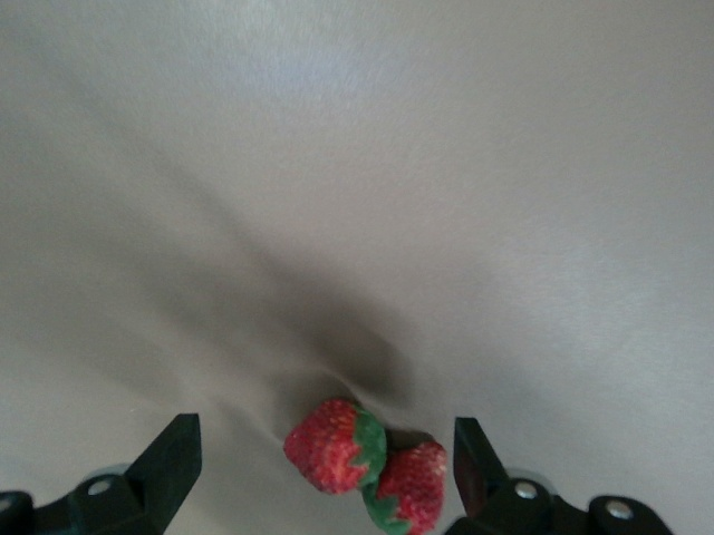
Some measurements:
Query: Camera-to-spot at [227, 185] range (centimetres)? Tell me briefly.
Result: The depth at the spot at [227, 185] is 15.3 centimetres.
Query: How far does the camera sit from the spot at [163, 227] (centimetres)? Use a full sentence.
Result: The spot at [163, 227] appears at a camera distance of 15.6 centimetres.
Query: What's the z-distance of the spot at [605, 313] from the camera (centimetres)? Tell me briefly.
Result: The depth of the spot at [605, 313] is 16.6 centimetres.
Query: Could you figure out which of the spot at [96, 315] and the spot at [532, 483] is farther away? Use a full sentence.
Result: Of the spot at [96, 315] and the spot at [532, 483], the more distant from the viewpoint is the spot at [96, 315].
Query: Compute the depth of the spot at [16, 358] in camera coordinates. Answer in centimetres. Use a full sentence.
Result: The distance from the camera to the spot at [16, 358] is 16.4 centimetres.
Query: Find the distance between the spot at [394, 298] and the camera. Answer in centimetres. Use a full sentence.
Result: By my estimate, the spot at [394, 298] is 16.3 centimetres from the camera.
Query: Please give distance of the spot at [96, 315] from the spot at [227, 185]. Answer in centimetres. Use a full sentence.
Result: The real-world distance between the spot at [96, 315] and the spot at [227, 185] is approximately 7.1 centimetres.
